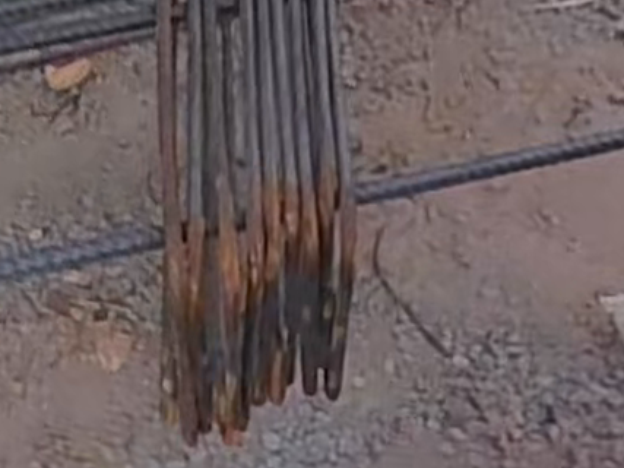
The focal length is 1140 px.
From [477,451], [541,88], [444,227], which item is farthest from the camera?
[541,88]

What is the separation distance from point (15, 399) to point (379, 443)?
8.30 inches

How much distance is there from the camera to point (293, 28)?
57.7 cm

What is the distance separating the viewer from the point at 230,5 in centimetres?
58.2

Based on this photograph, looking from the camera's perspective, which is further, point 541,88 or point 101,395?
point 541,88

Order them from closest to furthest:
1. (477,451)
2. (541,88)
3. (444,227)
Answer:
(477,451) → (444,227) → (541,88)

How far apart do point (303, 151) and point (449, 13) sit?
1.416 ft

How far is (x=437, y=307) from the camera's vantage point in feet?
2.330

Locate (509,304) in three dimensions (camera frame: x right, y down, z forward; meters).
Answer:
(0.122, 0.044, 0.713)

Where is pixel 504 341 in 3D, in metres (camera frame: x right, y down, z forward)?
(0.116, 0.065, 0.695)

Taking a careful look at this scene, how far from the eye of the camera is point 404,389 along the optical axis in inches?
26.05

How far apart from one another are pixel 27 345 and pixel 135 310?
70 millimetres

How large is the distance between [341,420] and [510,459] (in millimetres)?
96

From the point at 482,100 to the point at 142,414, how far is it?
356 mm

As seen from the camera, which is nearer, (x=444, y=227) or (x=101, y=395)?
(x=101, y=395)

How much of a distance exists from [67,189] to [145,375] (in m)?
0.182

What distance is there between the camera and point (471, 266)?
0.730m

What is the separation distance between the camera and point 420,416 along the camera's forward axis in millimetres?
649

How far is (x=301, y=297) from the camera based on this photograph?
1.675ft

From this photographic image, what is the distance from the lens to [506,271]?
72.9 centimetres

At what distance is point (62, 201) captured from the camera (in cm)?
77.5

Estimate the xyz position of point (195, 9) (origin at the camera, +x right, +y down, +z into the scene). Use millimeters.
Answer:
(-59, -113, 582)
